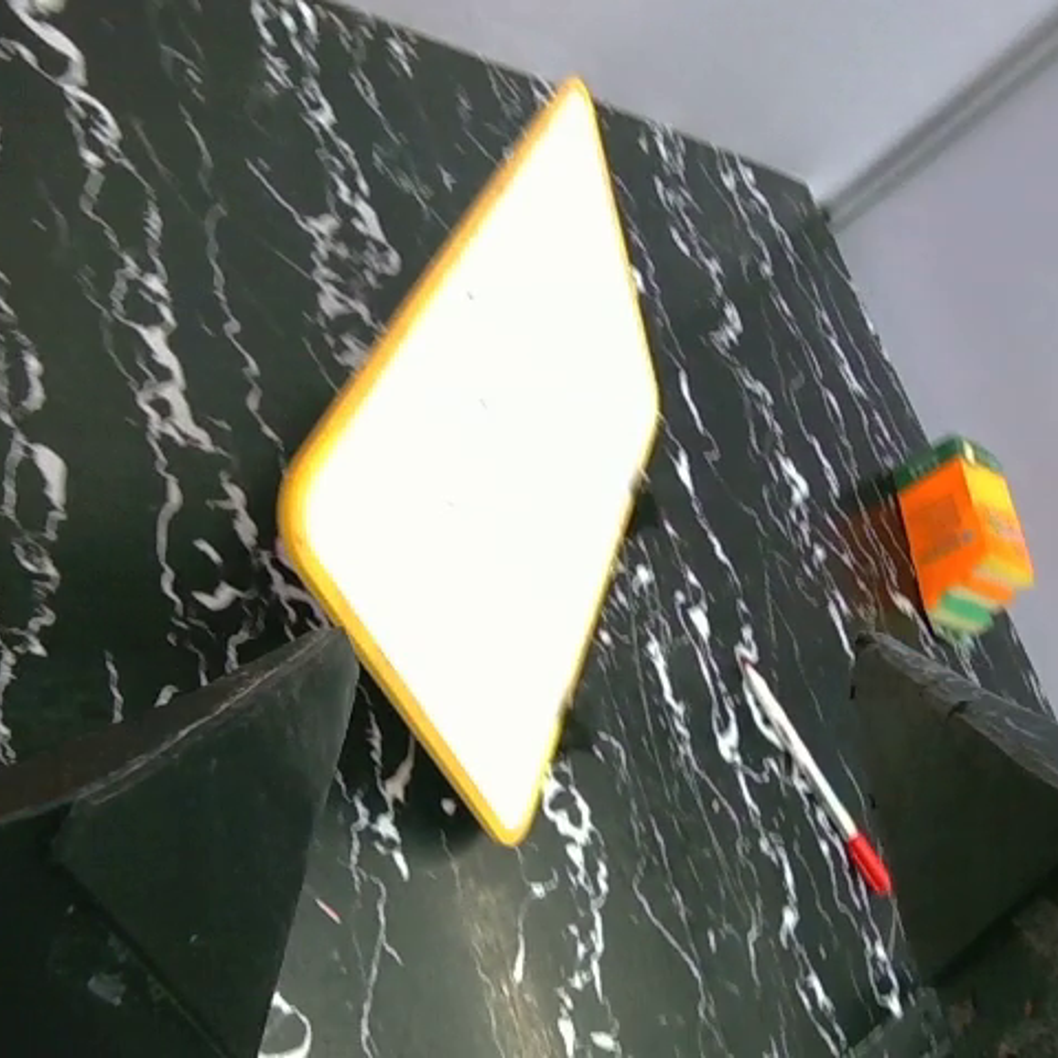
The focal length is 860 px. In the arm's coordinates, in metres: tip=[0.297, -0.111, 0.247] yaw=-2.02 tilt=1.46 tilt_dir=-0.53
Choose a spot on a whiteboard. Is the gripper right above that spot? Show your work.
Whiteboard: pixel (457, 497)
Going straight down, the gripper lands at: (202, 869)
Offset right in the picture ~ 0.028 m
Offset up in the picture ~ 0.114 m
Picture right, in the arm's axes = (cos(yaw), sin(yaw)) = (cos(-2.02), sin(-2.02)) = (-0.434, -0.901)
Picture up, in the arm's axes = (-sin(yaw), cos(yaw)) = (0.901, -0.434)
Move = offset right * picture right + offset up * picture up = 0.028 * (-0.434, -0.901) + 0.114 * (0.901, -0.434) = (0.091, -0.075) m
Goal = tip + move = (0.297, -0.111) + (0.091, -0.075) = (0.388, -0.186) m
Length of the move = sqrt(0.091**2 + (-0.075)**2) = 0.118 m
Lined up (within 0.02 m)? 0.118 >= 0.02, so no
